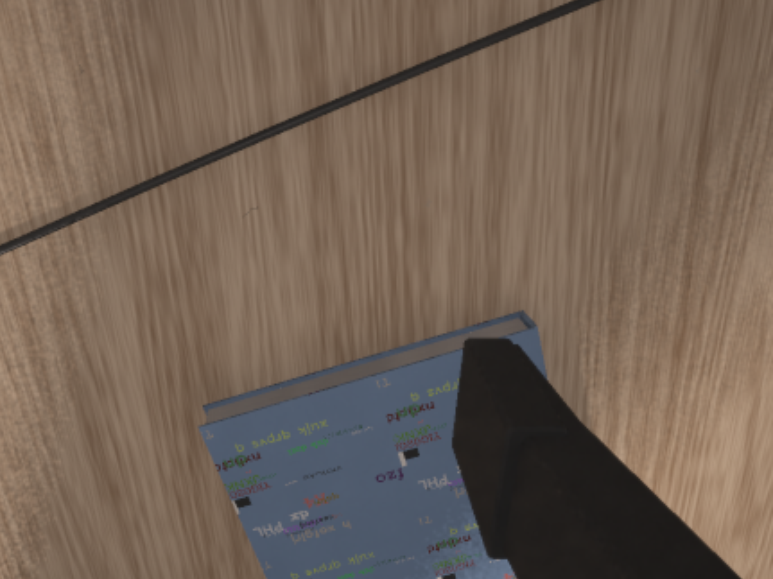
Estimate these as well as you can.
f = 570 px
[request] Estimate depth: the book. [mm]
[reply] 220 mm
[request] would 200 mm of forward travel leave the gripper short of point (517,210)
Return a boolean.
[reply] False
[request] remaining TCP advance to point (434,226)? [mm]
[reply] 97 mm
